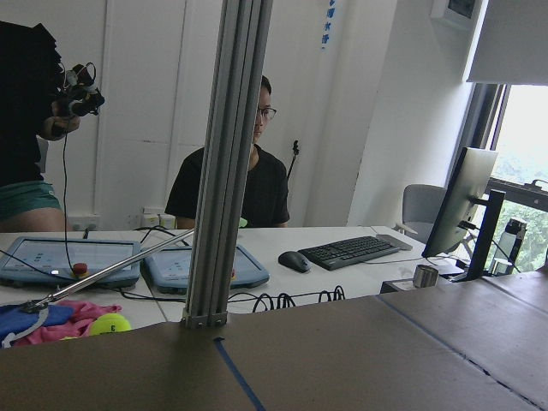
At what distance from the camera does the spot at pixel (323, 269) appear? Reply in plain English.
About 1.23 metres from the camera.
Who's closer to the camera, the spot at pixel (127, 304) or the spot at pixel (375, 13)? Reply in plain English.
The spot at pixel (127, 304) is closer.
how far is the spot at pixel (422, 42) from the spot at pixel (375, 13) in real life
Reply in plain English.
I get 0.34 metres.
The spot at pixel (298, 278) nearer to the lens than the spot at pixel (422, 42)? True or false?
true
The spot at pixel (130, 145) is how far from the camera? Reply in plain English.
It's roughly 2.41 metres from the lens.
